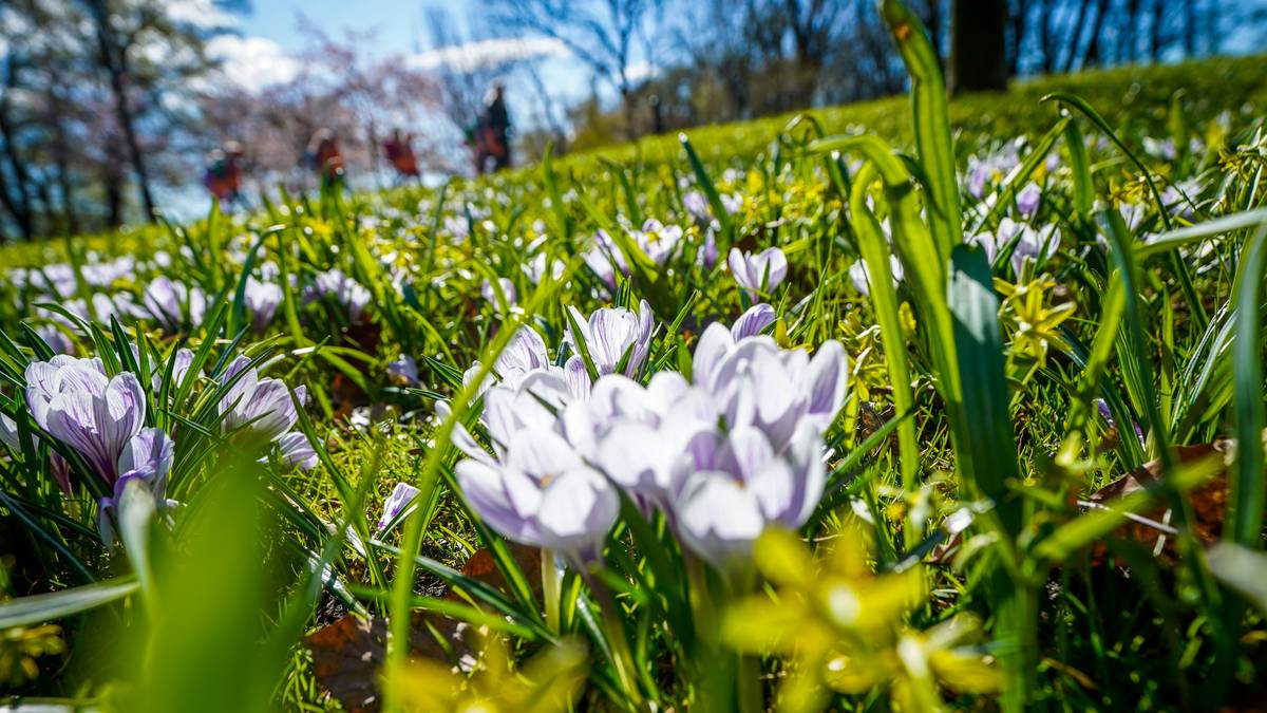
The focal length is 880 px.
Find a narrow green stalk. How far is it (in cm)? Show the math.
Location: (889, 332)
Endpoints: (862, 169), (920, 537)
Size in pixels = √((920 - 862)² + (537 - 169)²) = 373 px
Physical size ≈ 11.7 cm
Distance from the camera = focal length × physical size / size in pixels = 880 × 11.7 / 373 = 27.6 cm
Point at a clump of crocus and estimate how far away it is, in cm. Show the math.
Location: (659, 442)
Endpoints: (457, 476), (842, 404)
Size in pixels = √((842 - 457)² + (476 - 404)²) = 392 px
Physical size ≈ 10.0 cm
Distance from the camera = focal length × physical size / size in pixels = 880 × 10.0 / 392 = 22.4 cm
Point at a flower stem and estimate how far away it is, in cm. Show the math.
Location: (616, 639)
Endpoints: (590, 573), (640, 709)
Size in pixels = √((640 - 590)² + (709 - 573)²) = 145 px
Physical size ≈ 4.0 cm
Distance from the camera = focal length × physical size / size in pixels = 880 × 4.0 / 145 = 24.3 cm
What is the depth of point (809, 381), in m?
0.241
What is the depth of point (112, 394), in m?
0.323
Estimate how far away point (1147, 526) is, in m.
0.276
